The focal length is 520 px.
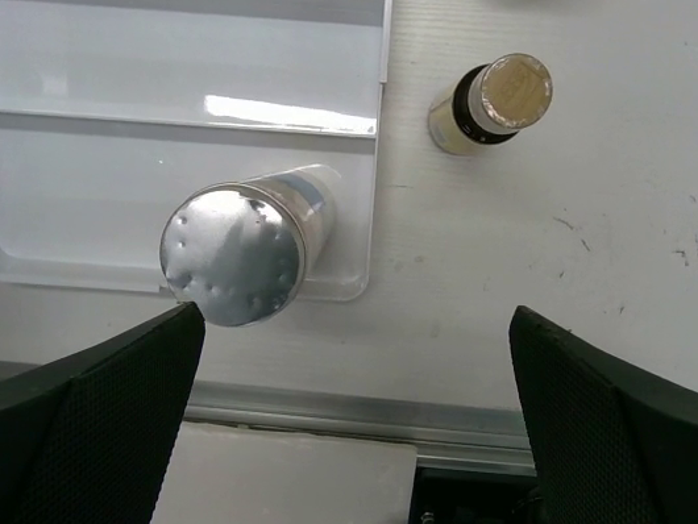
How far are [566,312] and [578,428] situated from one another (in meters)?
0.284

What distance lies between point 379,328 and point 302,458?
11.7 cm

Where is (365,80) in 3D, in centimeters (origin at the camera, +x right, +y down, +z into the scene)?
(1.1, -11.8, 33.5)

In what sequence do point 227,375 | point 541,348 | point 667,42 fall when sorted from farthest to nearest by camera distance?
1. point 227,375
2. point 667,42
3. point 541,348

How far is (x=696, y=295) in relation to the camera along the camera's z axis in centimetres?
34.8

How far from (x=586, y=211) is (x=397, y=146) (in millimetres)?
137

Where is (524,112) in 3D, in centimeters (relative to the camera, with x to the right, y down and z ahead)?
(6.7, -5.7, 19.2)

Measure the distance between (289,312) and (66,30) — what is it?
23.5cm

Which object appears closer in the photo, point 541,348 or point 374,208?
point 541,348

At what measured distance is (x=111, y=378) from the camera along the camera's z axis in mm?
102

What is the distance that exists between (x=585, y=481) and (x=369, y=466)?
0.315m

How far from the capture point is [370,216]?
1.148 ft

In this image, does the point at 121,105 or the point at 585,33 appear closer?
the point at 585,33

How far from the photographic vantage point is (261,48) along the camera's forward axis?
33.5cm

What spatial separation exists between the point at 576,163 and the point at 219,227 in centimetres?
24.9

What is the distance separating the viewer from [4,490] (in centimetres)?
7.4

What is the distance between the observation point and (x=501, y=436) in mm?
387

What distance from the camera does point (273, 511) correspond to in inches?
15.78

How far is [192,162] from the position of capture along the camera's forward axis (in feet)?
1.157

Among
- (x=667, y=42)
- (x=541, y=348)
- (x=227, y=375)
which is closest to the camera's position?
(x=541, y=348)

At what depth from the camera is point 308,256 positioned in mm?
228

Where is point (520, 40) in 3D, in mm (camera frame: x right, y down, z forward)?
(111, -144, 326)
